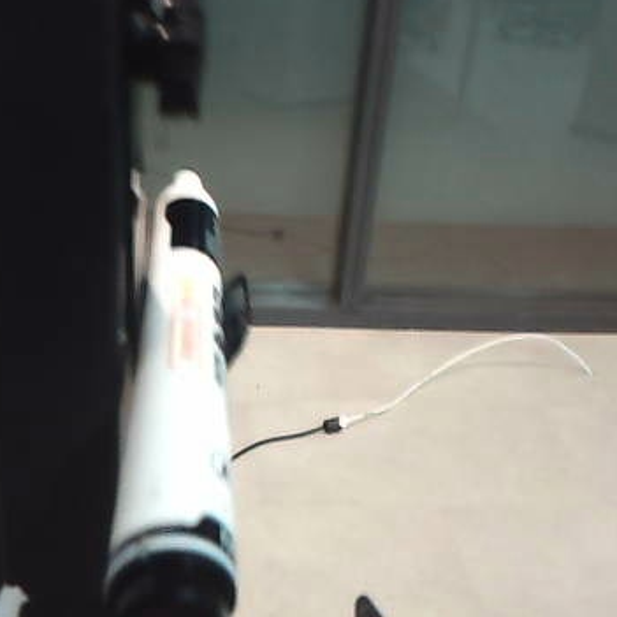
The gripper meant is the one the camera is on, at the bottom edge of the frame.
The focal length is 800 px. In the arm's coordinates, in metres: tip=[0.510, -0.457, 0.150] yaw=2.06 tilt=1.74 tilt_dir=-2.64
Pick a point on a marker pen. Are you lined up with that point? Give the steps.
Marker pen: pixel (173, 422)
Going straight down, the gripper lands at: (190, 607)
Gap right in the picture ≈ -0.005 m
Gap up in the picture ≈ 0.020 m
Picture right, in the arm's axes = (cos(yaw), sin(yaw)) = (cos(2.06), sin(2.06)) = (-0.470, 0.883)
Picture up, in the arm's axes = (-sin(yaw), cos(yaw)) = (-0.883, -0.470)
Move = gap right × picture right + gap up × picture up = -0.005 × (-0.470, 0.883) + 0.020 × (-0.883, -0.470) = (-0.015, -0.014) m
Target = tip + move = (0.510, -0.457) + (-0.015, -0.014) = (0.495, -0.471) m
Distance to move = √((-0.015)² + (-0.014)²) = 0.021 m
Lined up (within 0.02 m)? 0.021 ≥ 0.02, so no
